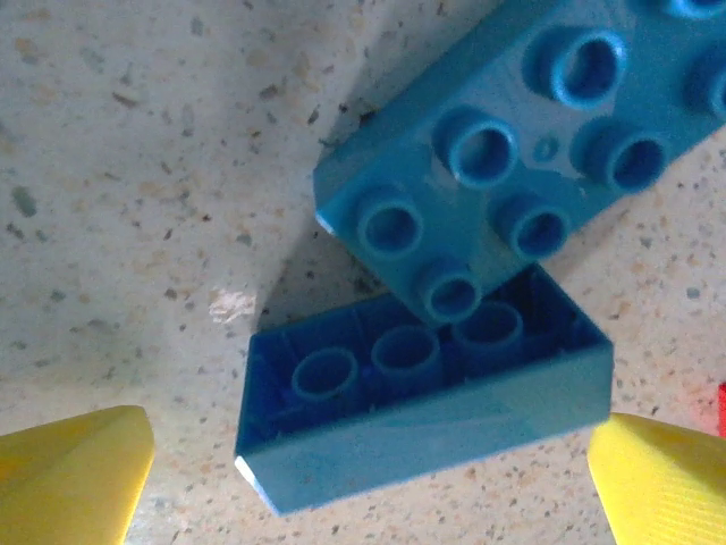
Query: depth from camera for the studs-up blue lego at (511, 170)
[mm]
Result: about 61 millimeters
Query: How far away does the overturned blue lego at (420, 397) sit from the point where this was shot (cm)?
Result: about 7.3 centimeters
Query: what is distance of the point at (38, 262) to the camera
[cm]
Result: about 8.3 centimeters
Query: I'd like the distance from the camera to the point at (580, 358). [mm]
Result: about 69 millimeters
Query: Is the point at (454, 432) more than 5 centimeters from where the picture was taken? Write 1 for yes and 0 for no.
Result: 1
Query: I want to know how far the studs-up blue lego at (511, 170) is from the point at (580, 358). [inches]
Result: about 1.3 inches
